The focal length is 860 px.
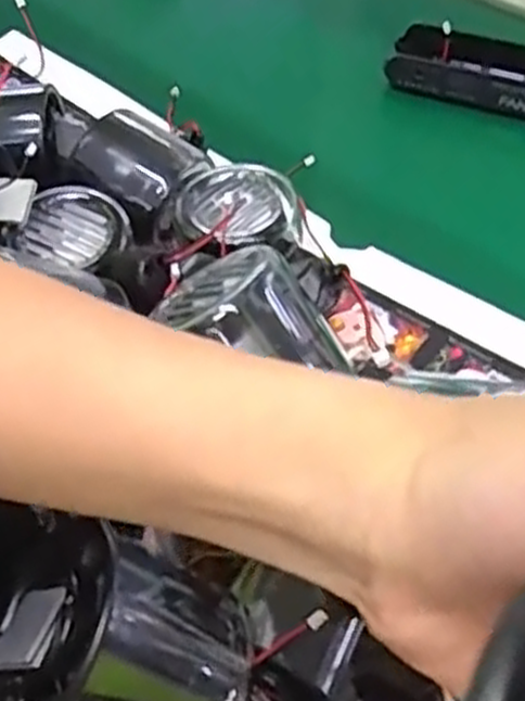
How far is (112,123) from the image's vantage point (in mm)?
403

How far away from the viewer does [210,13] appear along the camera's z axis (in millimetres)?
734

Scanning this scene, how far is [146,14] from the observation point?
2.314 ft

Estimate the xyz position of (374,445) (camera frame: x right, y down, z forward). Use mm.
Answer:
(20, 17, 161)

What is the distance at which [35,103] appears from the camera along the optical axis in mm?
425

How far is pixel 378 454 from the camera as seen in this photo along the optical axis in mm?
161

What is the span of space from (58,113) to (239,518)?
31.1 centimetres

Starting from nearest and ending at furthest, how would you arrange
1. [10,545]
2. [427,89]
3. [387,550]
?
[387,550]
[10,545]
[427,89]

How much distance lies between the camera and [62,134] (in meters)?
0.435

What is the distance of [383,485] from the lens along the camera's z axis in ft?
0.522

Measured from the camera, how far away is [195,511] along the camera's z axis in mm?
179

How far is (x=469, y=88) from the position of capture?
0.509m

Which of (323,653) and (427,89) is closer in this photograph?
(323,653)

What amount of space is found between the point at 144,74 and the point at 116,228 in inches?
17.29

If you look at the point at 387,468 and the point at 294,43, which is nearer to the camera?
the point at 387,468

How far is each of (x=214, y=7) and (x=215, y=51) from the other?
0.050 m

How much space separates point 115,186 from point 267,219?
83 millimetres

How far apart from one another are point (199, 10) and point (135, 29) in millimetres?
59

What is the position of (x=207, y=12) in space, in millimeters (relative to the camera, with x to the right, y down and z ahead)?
(-48, -297, 730)

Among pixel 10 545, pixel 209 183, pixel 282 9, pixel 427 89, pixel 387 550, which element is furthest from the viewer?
pixel 282 9

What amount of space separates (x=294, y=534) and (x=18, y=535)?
4.50 inches

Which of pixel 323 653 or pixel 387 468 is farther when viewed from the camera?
pixel 323 653

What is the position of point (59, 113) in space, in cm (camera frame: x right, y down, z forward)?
(-10.5, -12.1, 42.8)
